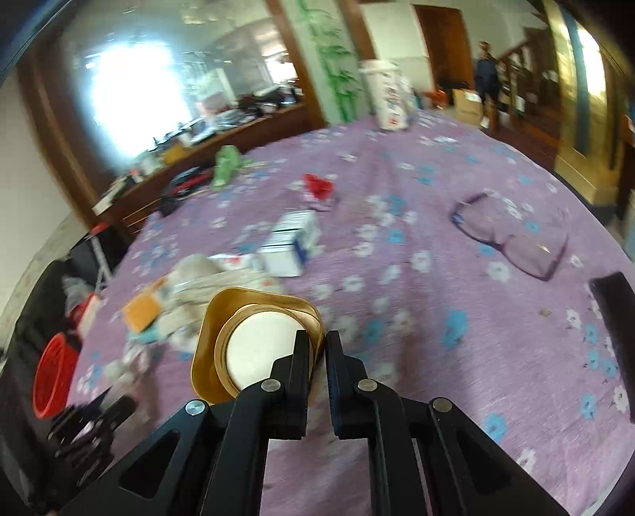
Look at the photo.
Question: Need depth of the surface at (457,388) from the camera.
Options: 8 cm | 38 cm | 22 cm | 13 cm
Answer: 13 cm

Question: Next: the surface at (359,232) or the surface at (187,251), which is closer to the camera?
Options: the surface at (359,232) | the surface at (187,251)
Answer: the surface at (359,232)

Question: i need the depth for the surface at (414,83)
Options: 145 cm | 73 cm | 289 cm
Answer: 289 cm

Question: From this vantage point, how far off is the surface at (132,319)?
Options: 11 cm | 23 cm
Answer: 23 cm

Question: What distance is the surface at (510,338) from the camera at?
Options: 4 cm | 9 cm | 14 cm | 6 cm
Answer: 14 cm

